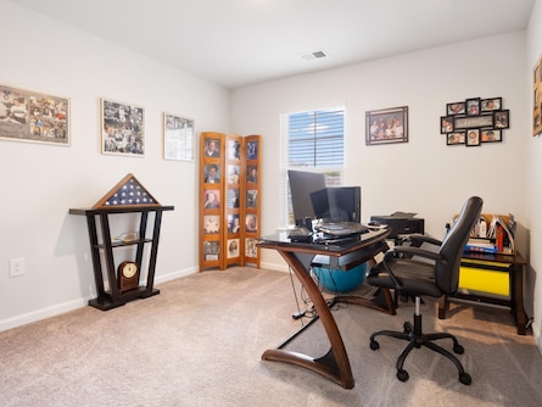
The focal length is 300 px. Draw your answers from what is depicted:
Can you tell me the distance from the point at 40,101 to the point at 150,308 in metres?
2.12

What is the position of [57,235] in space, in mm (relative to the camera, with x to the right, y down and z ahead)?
(-1945, 283, 3081)

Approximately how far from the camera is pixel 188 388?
1881 millimetres

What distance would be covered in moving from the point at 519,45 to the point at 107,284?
15.7 ft

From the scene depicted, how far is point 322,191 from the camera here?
2355mm

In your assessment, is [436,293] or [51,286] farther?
[51,286]

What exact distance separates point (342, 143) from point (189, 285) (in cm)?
257

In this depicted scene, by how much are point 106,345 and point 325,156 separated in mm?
2982

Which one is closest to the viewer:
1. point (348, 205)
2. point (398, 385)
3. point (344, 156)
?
point (398, 385)

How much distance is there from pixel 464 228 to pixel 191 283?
3103 millimetres

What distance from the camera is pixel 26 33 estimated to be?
2783 millimetres

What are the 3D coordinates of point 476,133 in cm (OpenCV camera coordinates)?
(212, -72, 285)

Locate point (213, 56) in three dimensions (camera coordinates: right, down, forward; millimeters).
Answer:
(-653, -1752, 3592)

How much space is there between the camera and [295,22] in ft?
8.98

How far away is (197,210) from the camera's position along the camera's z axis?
4.37 metres

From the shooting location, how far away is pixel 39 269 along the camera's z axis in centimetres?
297

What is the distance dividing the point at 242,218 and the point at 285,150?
3.88 feet

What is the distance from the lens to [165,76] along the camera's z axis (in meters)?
3.86

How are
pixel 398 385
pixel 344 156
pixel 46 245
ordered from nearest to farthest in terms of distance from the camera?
pixel 398 385
pixel 46 245
pixel 344 156

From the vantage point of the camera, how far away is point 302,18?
2667 millimetres

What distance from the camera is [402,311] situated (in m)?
2.74

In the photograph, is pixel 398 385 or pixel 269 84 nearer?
pixel 398 385

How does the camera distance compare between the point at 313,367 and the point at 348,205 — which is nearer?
the point at 313,367
